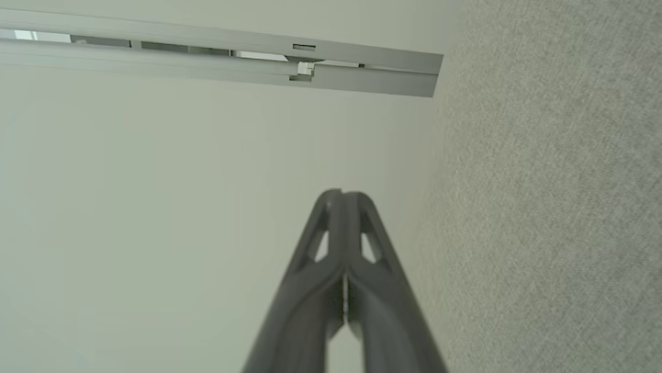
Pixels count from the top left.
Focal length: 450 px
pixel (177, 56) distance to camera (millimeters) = 495
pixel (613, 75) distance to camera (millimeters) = 185
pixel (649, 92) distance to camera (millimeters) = 167
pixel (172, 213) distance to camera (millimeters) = 549
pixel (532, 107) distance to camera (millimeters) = 243
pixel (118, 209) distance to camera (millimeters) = 530
